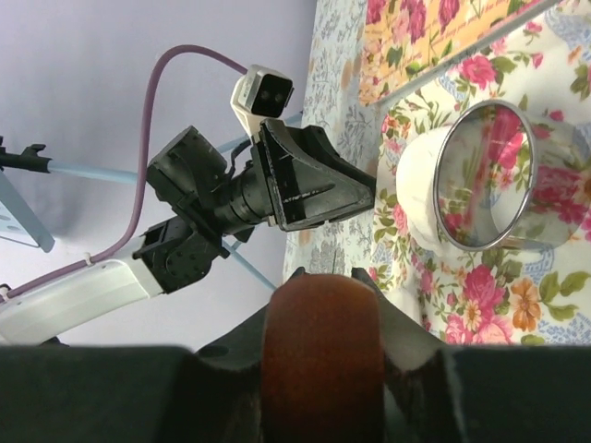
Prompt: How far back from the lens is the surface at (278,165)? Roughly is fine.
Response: around 0.35m

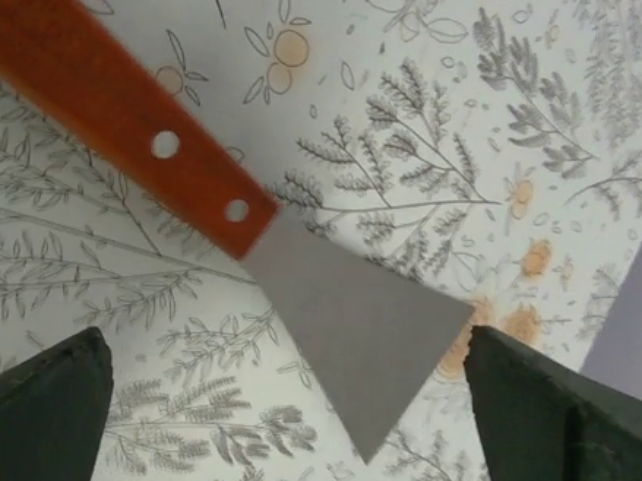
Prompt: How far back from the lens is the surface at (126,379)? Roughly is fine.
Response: around 0.20m

